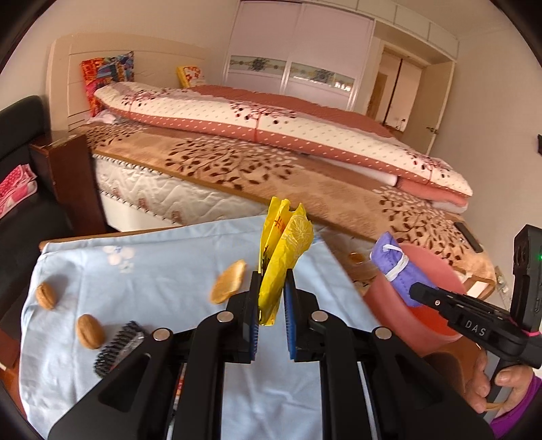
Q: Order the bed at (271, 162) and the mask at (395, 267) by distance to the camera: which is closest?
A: The mask.
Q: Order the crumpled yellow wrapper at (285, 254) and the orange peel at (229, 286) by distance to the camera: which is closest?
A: The crumpled yellow wrapper.
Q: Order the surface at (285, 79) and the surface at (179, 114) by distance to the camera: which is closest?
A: The surface at (179, 114).
